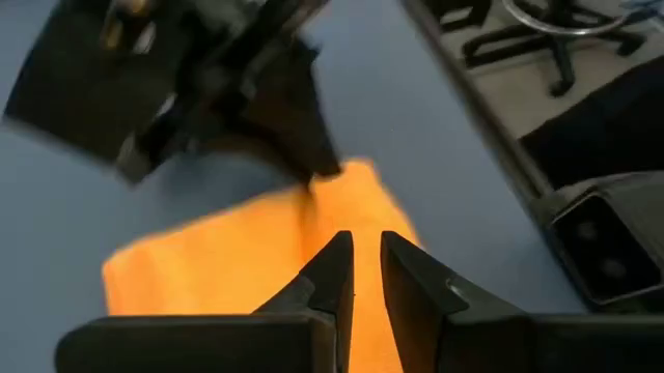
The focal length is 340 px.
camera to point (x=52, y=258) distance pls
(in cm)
The depth of point (x=52, y=258) is 19.1 cm.

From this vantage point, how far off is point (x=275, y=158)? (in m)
From the lens, point (x=275, y=158) is about 0.179 m away.

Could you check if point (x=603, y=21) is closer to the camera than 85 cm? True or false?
False

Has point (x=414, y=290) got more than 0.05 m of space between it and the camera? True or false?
True

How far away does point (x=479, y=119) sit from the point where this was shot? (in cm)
In camera coordinates, point (x=479, y=119) has a depth of 22.8 cm.

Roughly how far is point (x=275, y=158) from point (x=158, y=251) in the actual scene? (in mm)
Going straight from point (x=275, y=158) to point (x=158, y=251) covers 80 mm.

